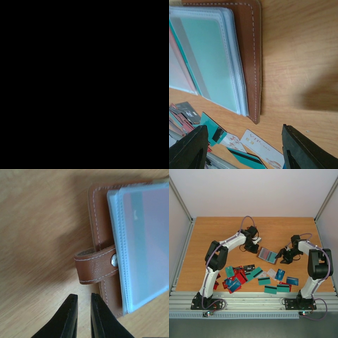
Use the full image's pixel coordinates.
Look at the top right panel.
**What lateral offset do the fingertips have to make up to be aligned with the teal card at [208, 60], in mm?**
29 mm left

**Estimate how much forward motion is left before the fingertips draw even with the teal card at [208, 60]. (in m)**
around 0.03 m

